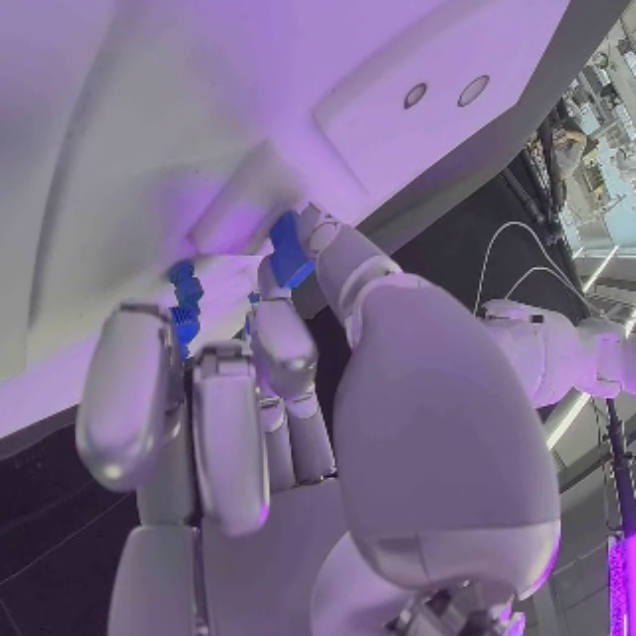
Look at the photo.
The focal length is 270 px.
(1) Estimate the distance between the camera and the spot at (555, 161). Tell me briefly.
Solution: Somewhere near 43.1 cm.
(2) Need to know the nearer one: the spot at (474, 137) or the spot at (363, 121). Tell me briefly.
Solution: The closer one is the spot at (363, 121).
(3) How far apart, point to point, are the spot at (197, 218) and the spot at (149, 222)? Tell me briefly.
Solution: Approximately 2.2 cm.
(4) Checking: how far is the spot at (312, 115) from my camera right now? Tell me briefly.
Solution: About 9.3 cm.
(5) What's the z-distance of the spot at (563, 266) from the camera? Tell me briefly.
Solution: About 54.5 cm.
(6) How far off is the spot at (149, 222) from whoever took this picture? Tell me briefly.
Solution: It's 8.7 cm away.
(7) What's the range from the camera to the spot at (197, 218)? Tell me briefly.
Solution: 10.5 cm, roughly.
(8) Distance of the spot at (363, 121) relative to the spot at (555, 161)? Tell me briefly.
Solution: About 67.4 cm, straight-line.
